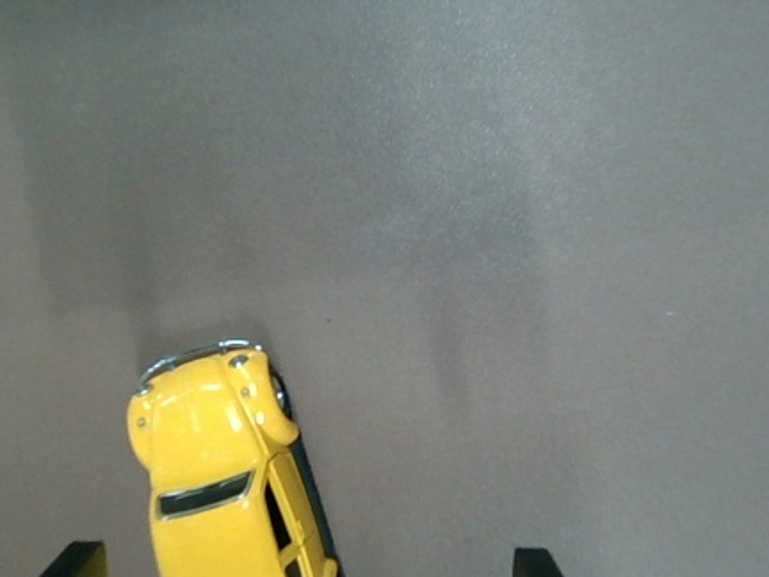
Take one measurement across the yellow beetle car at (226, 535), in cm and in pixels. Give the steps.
Actual span ≈ 5.1 cm
Edge pixels: (158, 557), (321, 506)
Span in the image = √((321 - 158)² + (557 - 506)²) = 171 px
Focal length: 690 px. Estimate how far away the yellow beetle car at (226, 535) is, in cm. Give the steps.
Depth = focal length · actual span / span in the image = 690 · 5.1 / 171 = 20.6 cm
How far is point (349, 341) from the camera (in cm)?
21.8
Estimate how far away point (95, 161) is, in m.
0.227
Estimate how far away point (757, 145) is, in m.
0.200
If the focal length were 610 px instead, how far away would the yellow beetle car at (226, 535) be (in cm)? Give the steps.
Depth = focal length · actual span / span in the image = 610 · 5.1 / 171 = 18.2 cm
